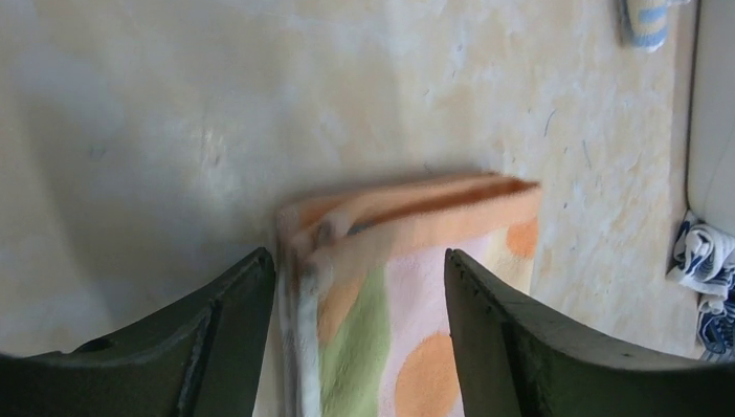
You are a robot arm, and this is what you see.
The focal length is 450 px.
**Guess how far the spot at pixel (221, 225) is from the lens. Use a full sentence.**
In camera coordinates, the spot at pixel (221, 225) has a depth of 14.1 centimeters.

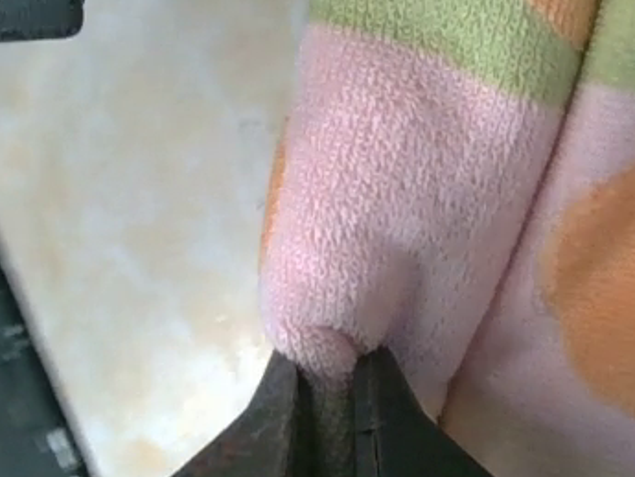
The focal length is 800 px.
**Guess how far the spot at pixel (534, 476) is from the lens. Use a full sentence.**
In camera coordinates, the spot at pixel (534, 476) has a depth of 13.7 centimeters.

